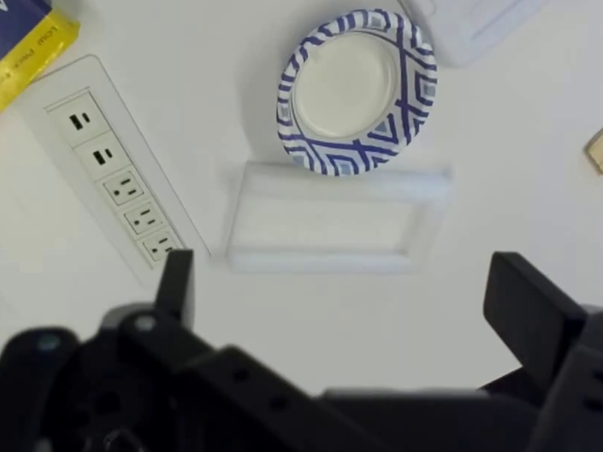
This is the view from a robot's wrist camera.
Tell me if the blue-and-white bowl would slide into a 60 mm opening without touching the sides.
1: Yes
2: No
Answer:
2
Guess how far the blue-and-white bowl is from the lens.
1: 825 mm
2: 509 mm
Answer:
2
